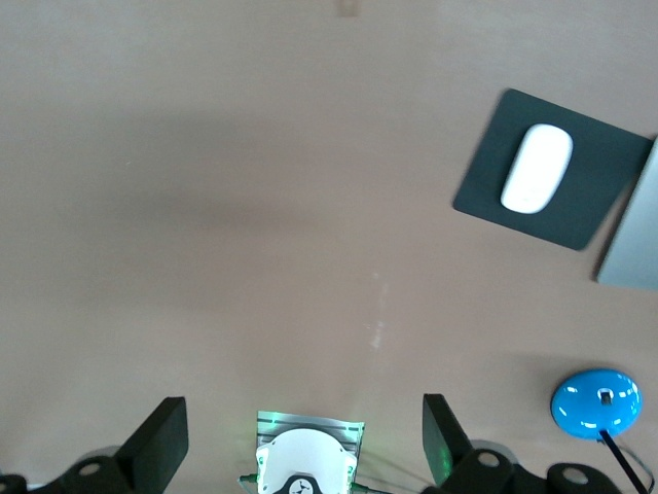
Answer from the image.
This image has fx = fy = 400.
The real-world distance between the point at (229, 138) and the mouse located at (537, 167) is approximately 388 mm.
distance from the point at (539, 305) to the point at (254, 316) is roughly 437 mm
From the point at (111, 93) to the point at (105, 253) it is 233 mm.
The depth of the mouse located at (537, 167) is 487 mm.
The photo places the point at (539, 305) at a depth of 598 mm.
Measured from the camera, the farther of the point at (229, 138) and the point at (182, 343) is the point at (182, 343).
